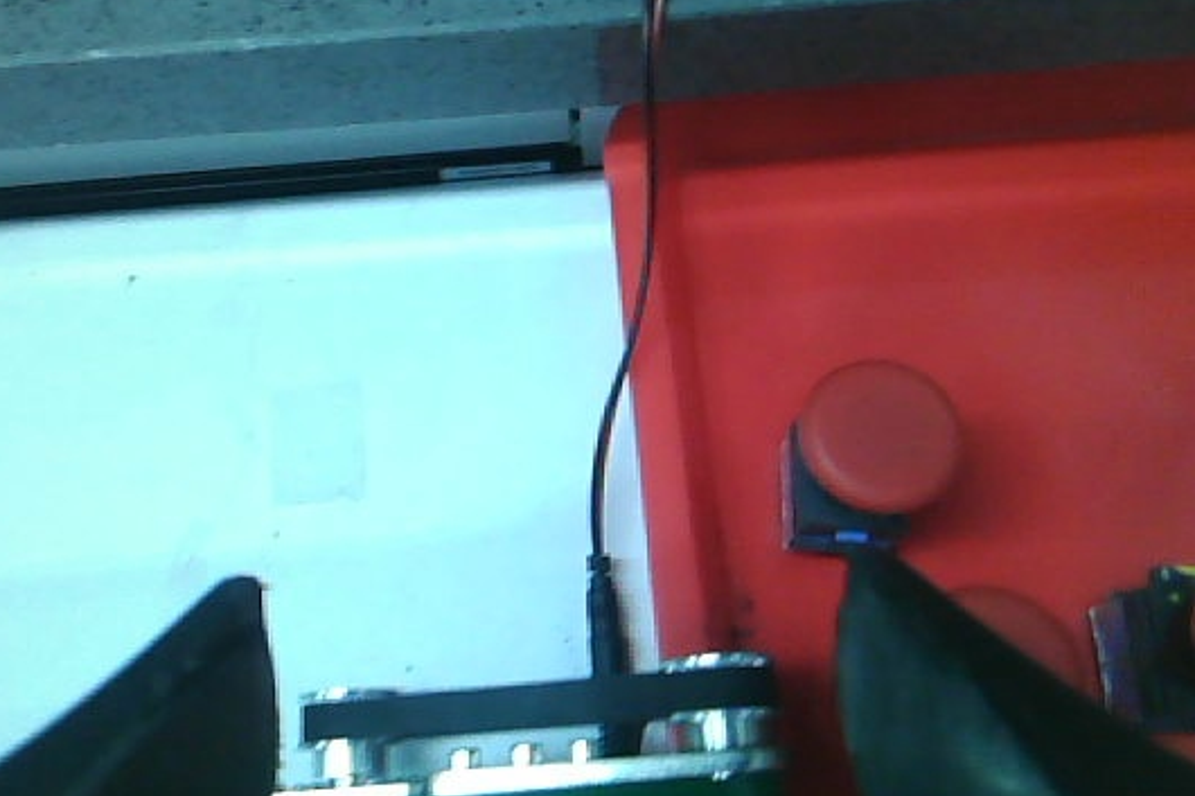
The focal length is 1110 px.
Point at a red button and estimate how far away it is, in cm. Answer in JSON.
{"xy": [878, 429], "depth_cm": 26.3}
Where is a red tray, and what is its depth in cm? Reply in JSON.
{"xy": [1049, 242], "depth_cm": 35.8}
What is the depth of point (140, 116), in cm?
31.8
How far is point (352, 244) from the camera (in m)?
0.38
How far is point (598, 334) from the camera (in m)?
0.36
